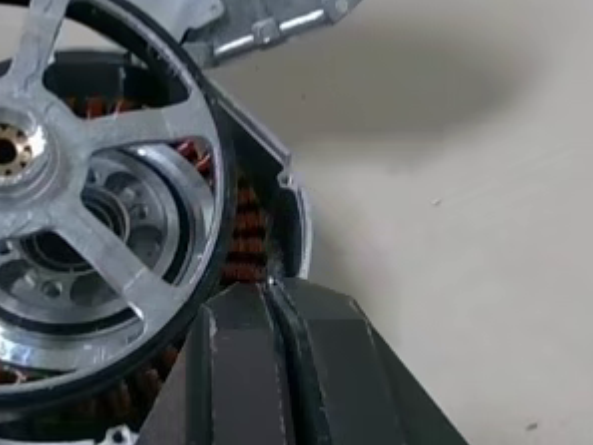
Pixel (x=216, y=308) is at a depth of 8.5 centimeters.
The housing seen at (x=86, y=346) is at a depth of 12.1 centimeters.
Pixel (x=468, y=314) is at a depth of 18.7 centimeters.
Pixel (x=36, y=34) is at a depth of 12.5 centimeters.
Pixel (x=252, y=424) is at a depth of 6.9 centimeters.
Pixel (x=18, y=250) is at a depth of 12.2 centimeters.
